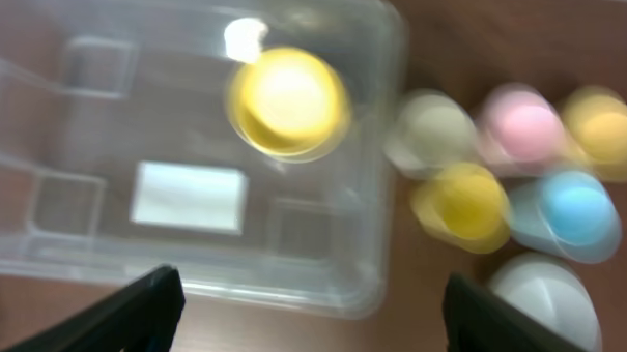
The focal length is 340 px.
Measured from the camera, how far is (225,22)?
0.355 meters

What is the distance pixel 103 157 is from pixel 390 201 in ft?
1.144

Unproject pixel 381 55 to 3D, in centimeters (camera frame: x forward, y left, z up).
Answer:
(30.7, -6.2, 11.0)

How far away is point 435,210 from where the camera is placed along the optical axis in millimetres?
342

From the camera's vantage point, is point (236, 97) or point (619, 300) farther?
point (619, 300)

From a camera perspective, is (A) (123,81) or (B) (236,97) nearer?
(B) (236,97)

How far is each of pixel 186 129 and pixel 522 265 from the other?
0.446 metres

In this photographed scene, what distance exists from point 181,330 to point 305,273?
152 millimetres

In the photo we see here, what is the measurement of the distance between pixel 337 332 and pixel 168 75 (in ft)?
1.218

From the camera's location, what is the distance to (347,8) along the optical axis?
318 mm

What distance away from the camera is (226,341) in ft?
1.242

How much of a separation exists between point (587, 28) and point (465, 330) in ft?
1.909

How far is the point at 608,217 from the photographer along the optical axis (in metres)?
0.349

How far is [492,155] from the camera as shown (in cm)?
37.0

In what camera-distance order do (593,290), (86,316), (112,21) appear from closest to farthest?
(86,316) < (112,21) < (593,290)

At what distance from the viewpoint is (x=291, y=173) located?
1.341 ft

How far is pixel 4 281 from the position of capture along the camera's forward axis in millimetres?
366

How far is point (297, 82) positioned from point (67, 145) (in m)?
0.283

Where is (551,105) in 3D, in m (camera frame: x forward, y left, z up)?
(0.453, -0.320, 0.095)

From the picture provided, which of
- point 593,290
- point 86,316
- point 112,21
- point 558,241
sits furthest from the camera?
point 593,290

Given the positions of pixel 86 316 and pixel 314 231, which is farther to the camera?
pixel 314 231

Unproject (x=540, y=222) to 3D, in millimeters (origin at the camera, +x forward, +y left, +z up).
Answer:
(350, -235, -48)

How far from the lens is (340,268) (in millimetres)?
400
